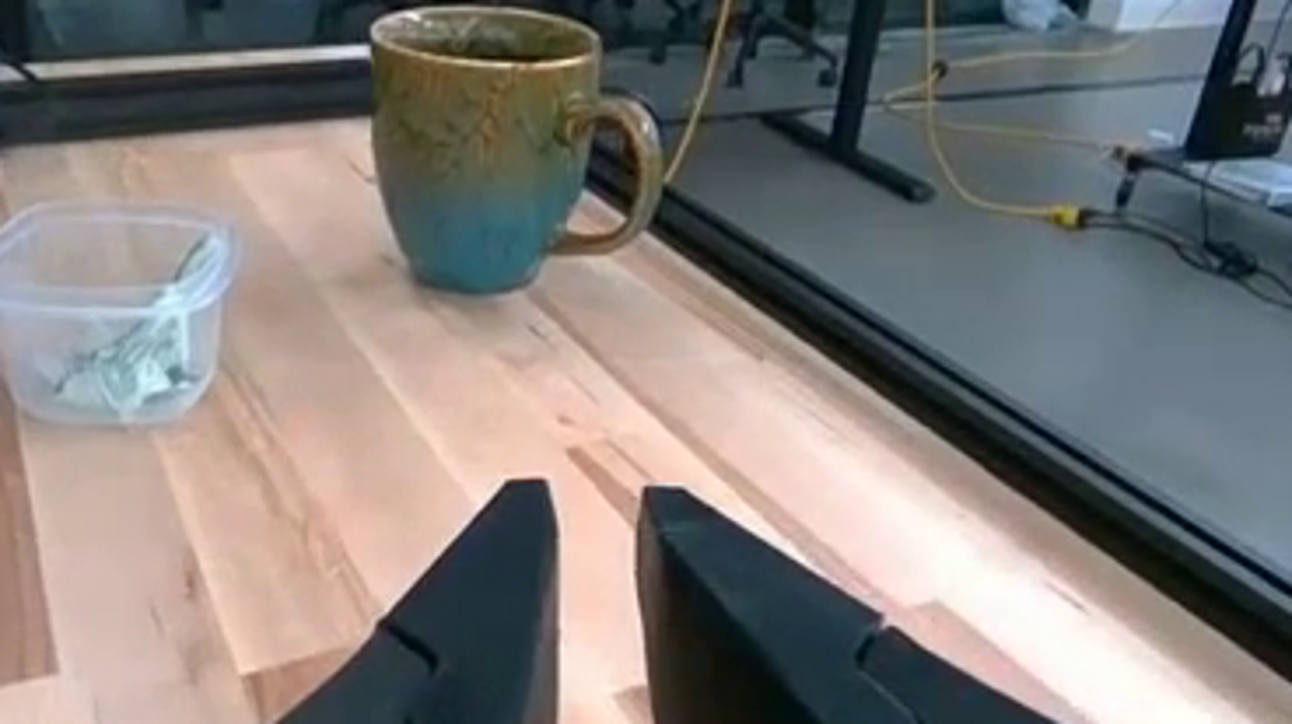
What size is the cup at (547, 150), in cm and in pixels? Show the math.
Physical size ≈ 12.3 cm
Opposite edges: (376, 150), (660, 150)
Size in pixels = 660 − 376 = 284 px
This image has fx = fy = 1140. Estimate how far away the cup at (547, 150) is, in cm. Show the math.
Distance from the camera = focal length × physical size ÷ size in pixels = 1140 × 12.3 ÷ 284 = 49.4 cm
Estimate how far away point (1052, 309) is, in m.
2.646
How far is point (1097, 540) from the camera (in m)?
0.389
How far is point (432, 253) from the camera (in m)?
0.512
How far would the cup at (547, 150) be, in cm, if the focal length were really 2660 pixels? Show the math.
Distance from the camera = focal length × physical size ÷ size in pixels = 2660 × 12.3 ÷ 284 = 115.2 cm
